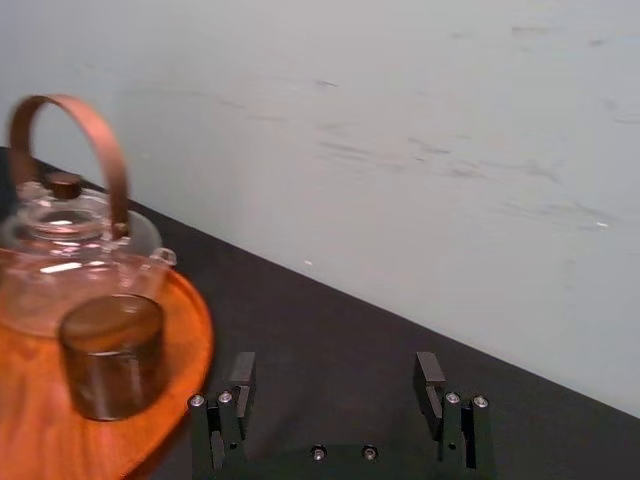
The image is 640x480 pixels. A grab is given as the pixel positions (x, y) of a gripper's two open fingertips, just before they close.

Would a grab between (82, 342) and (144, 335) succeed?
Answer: No

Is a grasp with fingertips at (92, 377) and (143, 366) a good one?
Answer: No

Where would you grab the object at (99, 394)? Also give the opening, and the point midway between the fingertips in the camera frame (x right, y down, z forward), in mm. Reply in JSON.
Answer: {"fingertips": [[42, 366], [178, 342]], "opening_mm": 89, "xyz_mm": [-151, 79, 287]}

